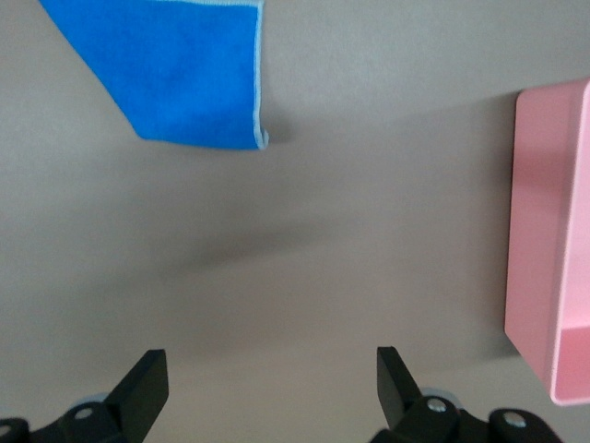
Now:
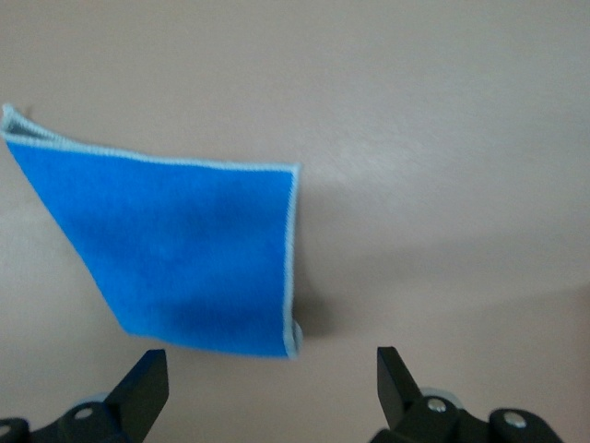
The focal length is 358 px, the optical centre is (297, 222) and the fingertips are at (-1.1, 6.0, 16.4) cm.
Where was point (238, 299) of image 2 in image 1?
[220, 107]
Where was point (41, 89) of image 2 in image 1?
out of view
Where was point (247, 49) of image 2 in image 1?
out of view
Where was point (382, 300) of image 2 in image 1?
[327, 112]
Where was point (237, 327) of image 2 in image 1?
[221, 128]
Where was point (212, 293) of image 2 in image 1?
[201, 102]
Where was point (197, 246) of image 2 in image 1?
[187, 66]
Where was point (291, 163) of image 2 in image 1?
[256, 0]
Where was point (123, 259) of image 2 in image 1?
[132, 77]
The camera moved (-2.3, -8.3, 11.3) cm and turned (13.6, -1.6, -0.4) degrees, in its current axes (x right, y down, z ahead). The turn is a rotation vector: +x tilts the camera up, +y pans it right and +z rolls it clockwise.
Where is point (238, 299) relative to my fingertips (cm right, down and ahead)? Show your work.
In image 1: (220, 107)
Lens distortion: small
With the camera's turn undone = (220, 107) rotated by (-13.6, 1.6, 0.4) degrees = (234, 196)
Parallax in y = 196 − 299 = -103 px
Pixels from centre = 196 − 222 = -26 px
Depth = (focal length × move down − pixels from centre × move ahead) ÷ parallax = (358 × (-8.3) − (-26) × 11.3) ÷ (-103) = (-2971.4 − (-293.8)) ÷ (-103) = -2677.6 ÷ (-103) = 26.0 cm
Right of the camera = (x − centre x) × depth ÷ focal length = (238 − 297) × 26.0 ÷ 358 = -4.3 cm
Down from the camera = (y − centre y) × depth ÷ focal length = (299 − 222) × 26.0 ÷ 358 = 5.6 cm
Offset = (right, down, depth) − fingertips = (-4.3, 5.6, 26.0) − (-1.1, 6.0, 16.4) = (-3.2, -0.4, 9.6) cm
Would closing now pinch that exact spot? no
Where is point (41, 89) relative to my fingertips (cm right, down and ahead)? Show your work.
In image 1: out of view, so can't triangulate
Estimated depth ≈ 25.5 cm
Right of the camera ≈ -18.4 cm
Down from the camera ≈ -9.7 cm
Offset = (right, down, depth) − fingertips = (-18.4, -9.7, 25.5) − (-1.1, 6.0, 16.4) = (-17.3, -15.7, 9.1) cm
Would closing now pinch that exact spot? no
